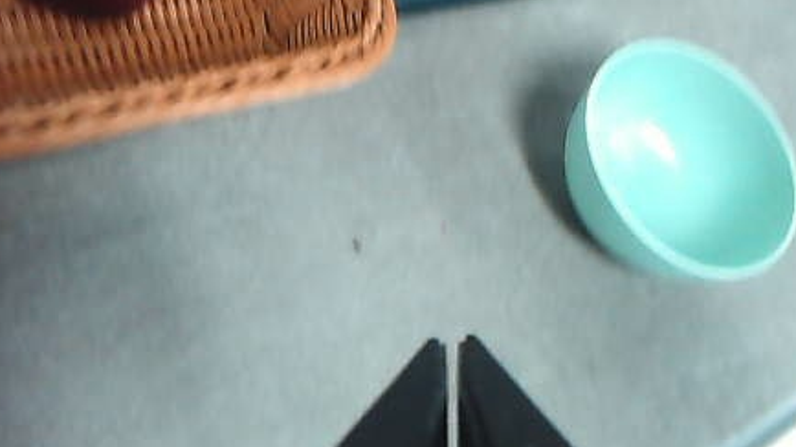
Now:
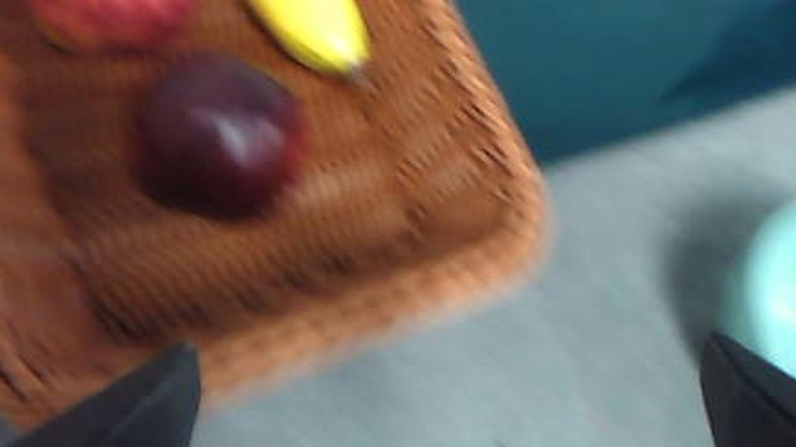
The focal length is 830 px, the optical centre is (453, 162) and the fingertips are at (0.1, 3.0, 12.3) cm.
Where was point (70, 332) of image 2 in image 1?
out of view
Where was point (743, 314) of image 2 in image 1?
[580, 139]
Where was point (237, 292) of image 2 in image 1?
[92, 80]
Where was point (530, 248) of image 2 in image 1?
[379, 51]
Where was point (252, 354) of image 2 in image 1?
[103, 116]
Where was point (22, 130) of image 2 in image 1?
out of view
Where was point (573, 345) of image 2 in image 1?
[426, 165]
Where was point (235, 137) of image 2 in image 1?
out of view
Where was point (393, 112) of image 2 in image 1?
out of view
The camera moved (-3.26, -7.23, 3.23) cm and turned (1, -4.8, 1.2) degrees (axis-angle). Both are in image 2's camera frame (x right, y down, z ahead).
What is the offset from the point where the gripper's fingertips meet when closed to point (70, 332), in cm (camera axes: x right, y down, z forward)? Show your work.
In image 1: out of view, so can't triangulate
Depth by eye ≈ 27.8 cm
Right of the camera = (x - centre x) · depth / focal length = (70 - 453) · 27.8 / 830 = -12.8 cm
Down from the camera = (y - centre y) · depth / focal length = (332 - 162) · 27.8 / 830 = 5.7 cm
From the fingertips = (right, down, depth) - fingertips = (-12.8, 5.7, 27.8) - (0.1, 3.0, 12.3) = (-12.9, 2.7, 15.5) cm
Is that point where the fingertips would close? no
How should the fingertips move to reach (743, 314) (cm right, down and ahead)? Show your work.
In image 1: (580, 139)
Lens distortion: small
Without the rotation = (580, 139) rotated by (-1, 4.8, -1.2) degrees = (652, 150)
Parallax in y = 150 - 314 = -164 px
Pixels from centre = 150 - 162 = -12 px
Depth = (focal length · move down - pixels from centre · move ahead) / parallax = (830 · (-7.23) - (-12) · 3.23) / (-164) = (-6000.9 - (-38.76)) / (-164) = -5962.14 / (-164) = 36.4 cm
Right of the camera = (x - centre x) · depth / focal length = (743 - 453) · 36.4 / 830 = 12.7 cm
Down from the camera = (y - centre y) · depth / focal length = (314 - 162) · 36.4 / 830 = 6.7 cm
From the fingertips = (right, down, depth) - fingertips = (12.7, 6.7, 36.4) - (0.1, 3.0, 12.3) = (12.6, 3.7, 24.1) cm
Is that point where the fingertips would close? no
